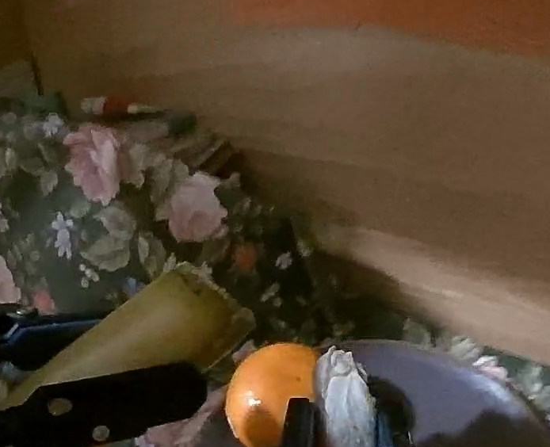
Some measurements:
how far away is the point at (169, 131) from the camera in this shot 34.7 cm.
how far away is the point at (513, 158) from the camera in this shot 24.7 cm.
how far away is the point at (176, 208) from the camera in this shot 28.9 cm.
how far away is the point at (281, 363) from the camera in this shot 23.0 cm.
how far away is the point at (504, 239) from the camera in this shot 27.0 cm.
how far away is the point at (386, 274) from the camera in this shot 33.0 cm.
